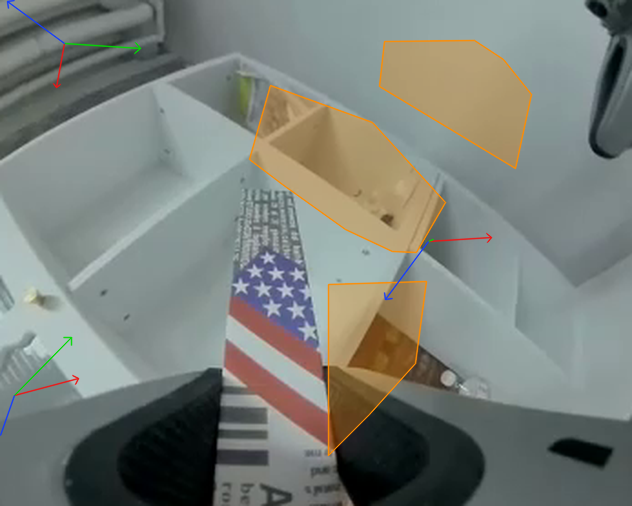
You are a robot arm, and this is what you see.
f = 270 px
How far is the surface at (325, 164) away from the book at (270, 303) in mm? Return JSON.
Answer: {"answer_mm": 717}
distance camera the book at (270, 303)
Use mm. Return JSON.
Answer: {"answer_mm": 113}
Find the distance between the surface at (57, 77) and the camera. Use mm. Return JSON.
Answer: {"answer_mm": 638}
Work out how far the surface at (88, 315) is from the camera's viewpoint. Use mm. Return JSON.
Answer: {"answer_mm": 263}
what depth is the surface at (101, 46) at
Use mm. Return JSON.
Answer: {"answer_mm": 760}
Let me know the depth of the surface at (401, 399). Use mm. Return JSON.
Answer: {"answer_mm": 73}
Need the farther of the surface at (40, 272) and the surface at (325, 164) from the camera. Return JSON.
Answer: {"answer": "surface at (325, 164)"}
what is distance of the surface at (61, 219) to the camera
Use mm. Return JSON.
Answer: {"answer_mm": 465}
